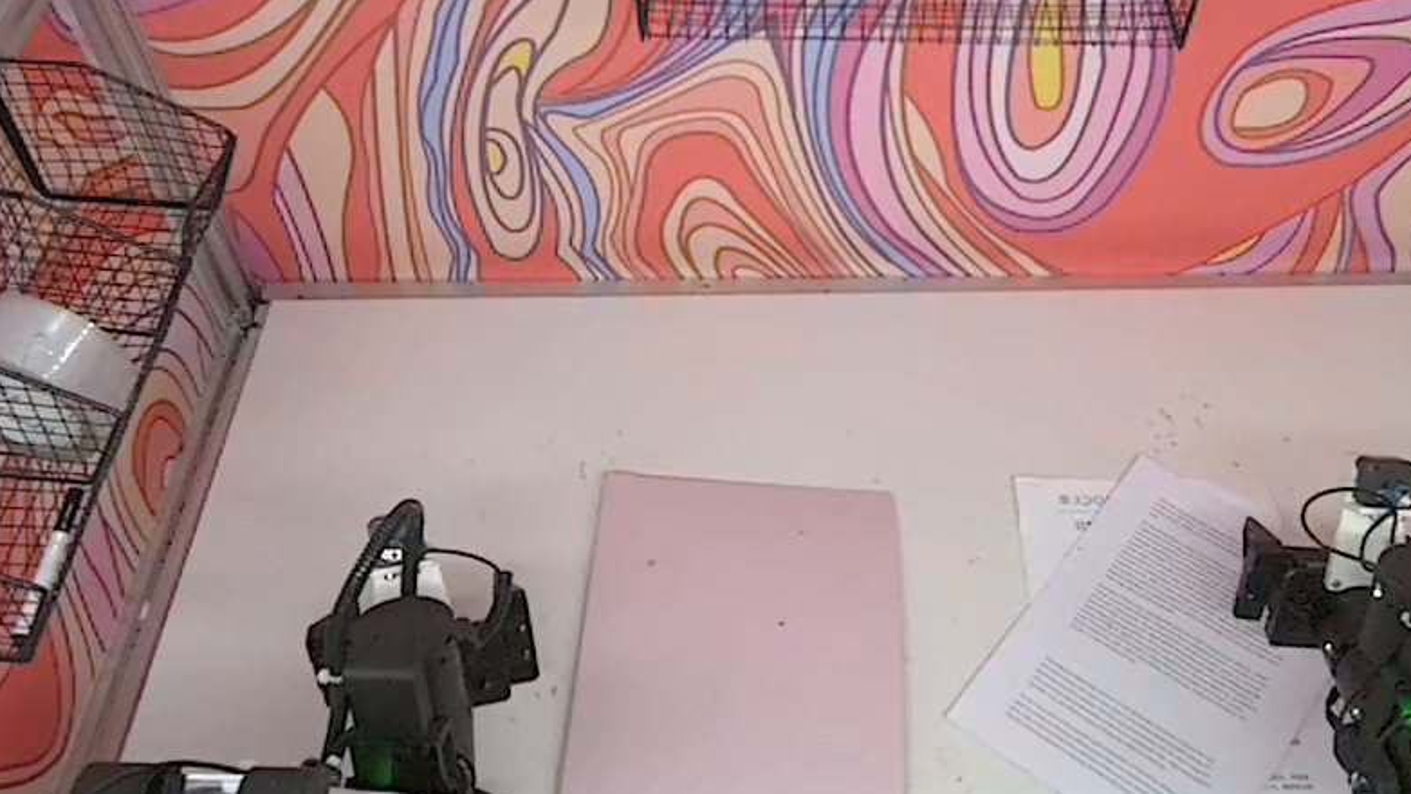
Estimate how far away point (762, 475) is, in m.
1.09
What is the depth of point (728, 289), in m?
1.28
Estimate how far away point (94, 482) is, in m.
0.77
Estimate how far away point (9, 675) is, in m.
0.92
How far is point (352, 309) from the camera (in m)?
1.27
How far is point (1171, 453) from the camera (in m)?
1.12
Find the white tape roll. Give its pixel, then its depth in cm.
(29, 370), 73.0 cm
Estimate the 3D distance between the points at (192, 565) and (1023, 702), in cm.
65.3
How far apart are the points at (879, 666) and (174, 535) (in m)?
0.61
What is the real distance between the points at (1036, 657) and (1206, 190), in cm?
48.9
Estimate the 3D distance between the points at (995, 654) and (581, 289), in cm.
55.0
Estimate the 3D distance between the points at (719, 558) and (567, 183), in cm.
38.5
